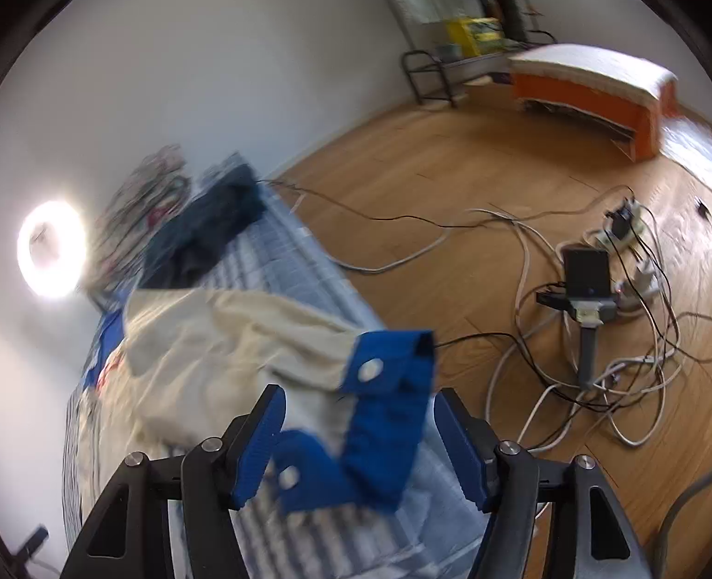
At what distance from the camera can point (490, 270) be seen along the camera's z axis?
0.63m

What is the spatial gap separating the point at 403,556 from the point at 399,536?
1.3 centimetres

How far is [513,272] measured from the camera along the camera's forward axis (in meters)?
0.60

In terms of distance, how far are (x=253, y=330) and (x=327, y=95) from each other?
1.92m

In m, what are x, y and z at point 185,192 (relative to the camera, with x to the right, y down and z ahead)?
(-0.794, -0.475, 1.117)

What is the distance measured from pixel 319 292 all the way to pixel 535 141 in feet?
3.78

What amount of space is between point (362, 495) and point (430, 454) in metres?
0.05

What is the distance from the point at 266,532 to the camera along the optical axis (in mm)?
131

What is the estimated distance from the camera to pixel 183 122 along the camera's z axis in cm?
129.0

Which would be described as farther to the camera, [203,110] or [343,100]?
[343,100]

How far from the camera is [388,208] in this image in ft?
3.13

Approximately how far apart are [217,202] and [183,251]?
10.9 cm

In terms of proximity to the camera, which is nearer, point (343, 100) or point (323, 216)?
point (323, 216)

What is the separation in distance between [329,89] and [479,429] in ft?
6.82

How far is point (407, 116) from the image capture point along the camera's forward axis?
1.55 metres

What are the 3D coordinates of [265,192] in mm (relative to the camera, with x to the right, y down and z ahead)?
(-184, -201, 541)

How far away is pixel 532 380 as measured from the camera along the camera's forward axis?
17.39 inches

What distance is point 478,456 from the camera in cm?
6.4

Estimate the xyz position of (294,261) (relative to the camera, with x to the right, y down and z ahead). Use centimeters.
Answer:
(-7.8, -3.6, 35.6)

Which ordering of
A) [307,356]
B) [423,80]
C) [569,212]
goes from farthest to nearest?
[423,80] → [569,212] → [307,356]

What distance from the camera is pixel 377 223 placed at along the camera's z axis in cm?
92.8

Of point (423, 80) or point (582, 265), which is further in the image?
point (423, 80)

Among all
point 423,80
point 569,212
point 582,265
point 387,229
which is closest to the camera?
point 582,265
